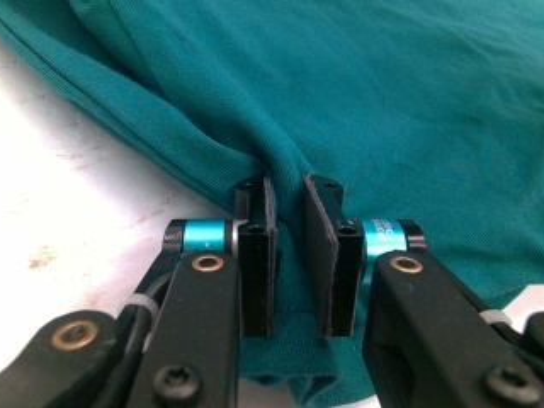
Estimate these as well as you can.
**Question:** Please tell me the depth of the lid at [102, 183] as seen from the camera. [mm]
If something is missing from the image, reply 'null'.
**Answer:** null

**Question:** Give the pixel coordinates of a teal shirt. If something is missing from the image, reply 'null'.
**Answer:** [403, 102]

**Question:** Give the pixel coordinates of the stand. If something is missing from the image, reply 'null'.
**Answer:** null

